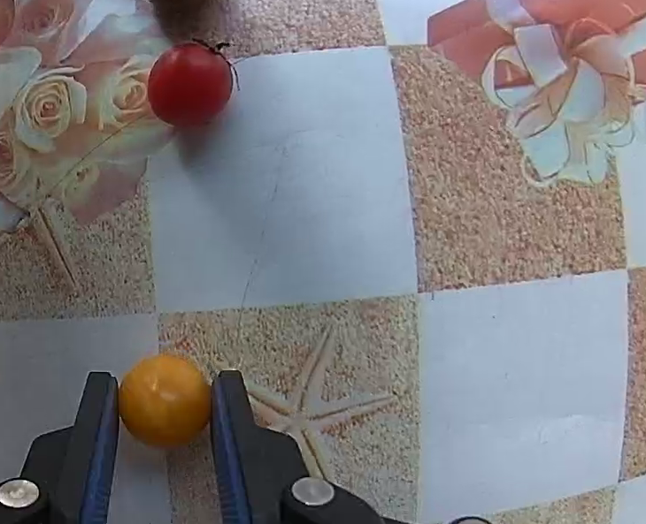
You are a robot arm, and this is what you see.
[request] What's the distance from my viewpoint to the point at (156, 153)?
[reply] About 13.0 cm
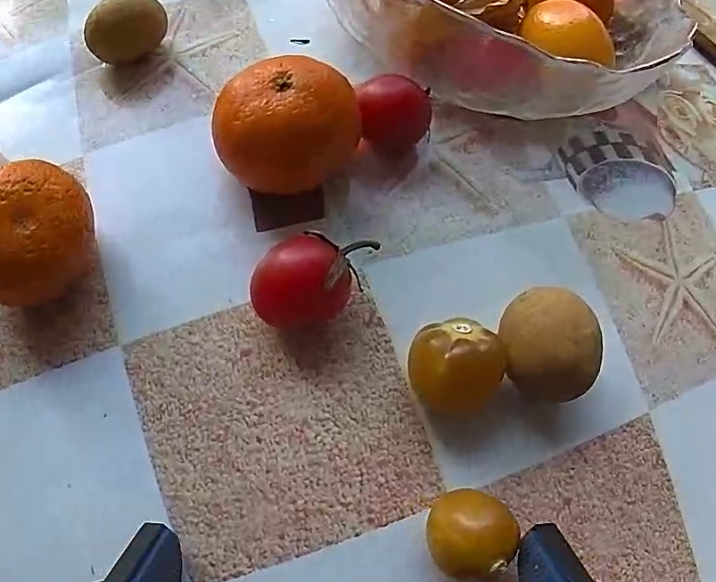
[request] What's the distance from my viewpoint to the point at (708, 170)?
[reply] About 18.0 cm
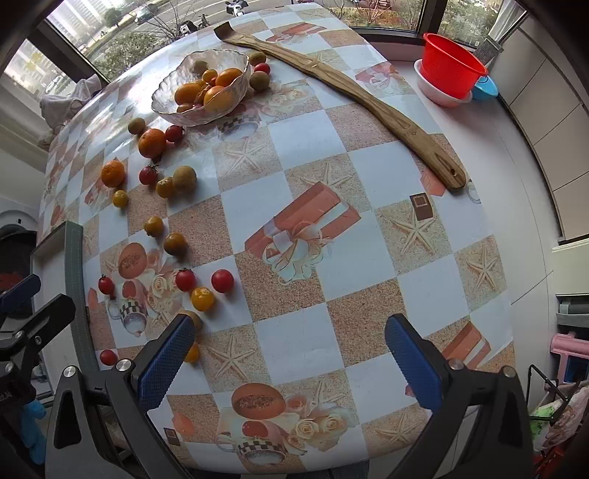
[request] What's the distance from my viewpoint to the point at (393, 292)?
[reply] About 17.7 cm
